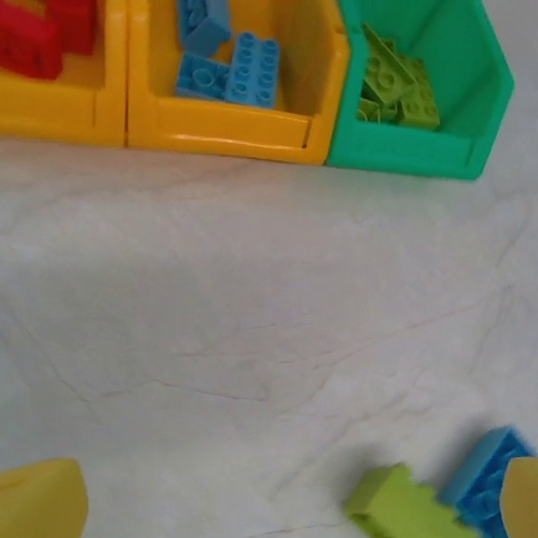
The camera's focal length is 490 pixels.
Would the lime brick at <415, 533> survive a crop that discards everything to the right of the gripper?

no

To come at the blue brick at <483, 477> from its side facing away from the gripper, should you approach it from its right or left, in the camera's view?

right

Is the blue brick at <483, 477> neither right of the centre nor in the exact middle of the photo?

no

